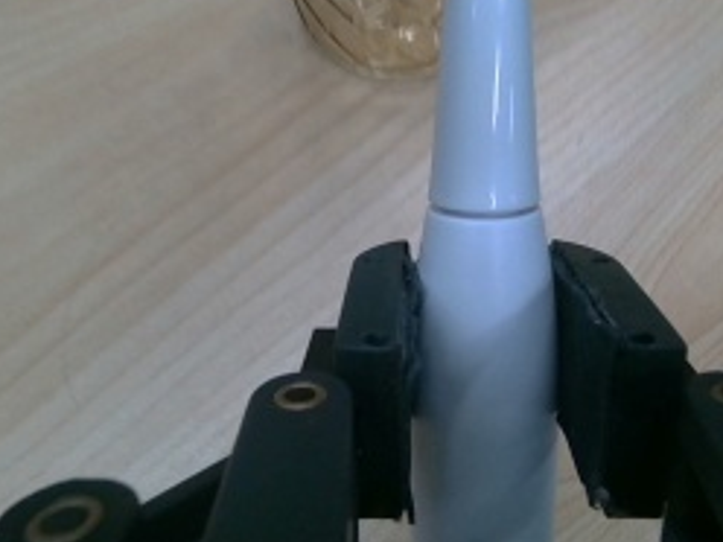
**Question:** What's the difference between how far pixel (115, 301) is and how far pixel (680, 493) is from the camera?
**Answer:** 12.8 cm

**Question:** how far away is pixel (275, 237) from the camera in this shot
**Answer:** 20.1 cm

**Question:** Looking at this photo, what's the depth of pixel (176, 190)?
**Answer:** 20.8 cm

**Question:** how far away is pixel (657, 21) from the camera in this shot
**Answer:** 21.4 cm

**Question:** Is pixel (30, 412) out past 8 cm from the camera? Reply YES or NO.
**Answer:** YES

